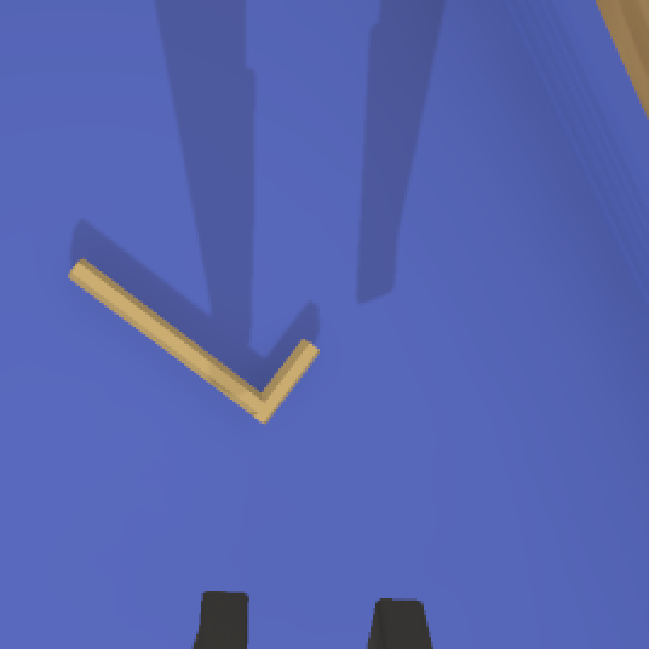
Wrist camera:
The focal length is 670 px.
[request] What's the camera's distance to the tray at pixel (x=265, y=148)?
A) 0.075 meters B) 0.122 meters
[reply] B)
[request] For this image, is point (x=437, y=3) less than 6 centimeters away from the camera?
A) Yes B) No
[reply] B)
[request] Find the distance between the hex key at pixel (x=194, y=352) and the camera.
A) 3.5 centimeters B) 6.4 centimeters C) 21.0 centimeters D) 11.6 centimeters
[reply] D)
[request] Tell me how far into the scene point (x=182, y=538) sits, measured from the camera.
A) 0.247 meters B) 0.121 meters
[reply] B)
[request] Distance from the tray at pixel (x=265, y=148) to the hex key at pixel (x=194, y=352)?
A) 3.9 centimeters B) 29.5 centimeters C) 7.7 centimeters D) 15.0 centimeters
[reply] A)
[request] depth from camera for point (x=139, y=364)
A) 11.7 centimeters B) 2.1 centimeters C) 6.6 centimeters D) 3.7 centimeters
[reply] A)
